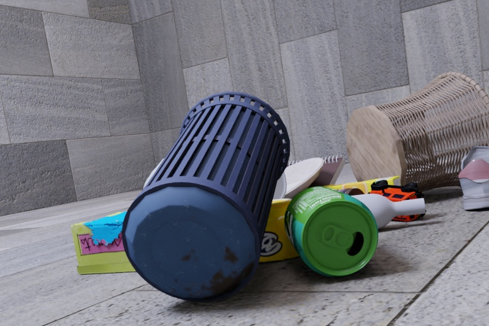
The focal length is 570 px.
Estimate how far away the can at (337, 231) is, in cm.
61.4
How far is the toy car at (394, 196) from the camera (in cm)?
87.1
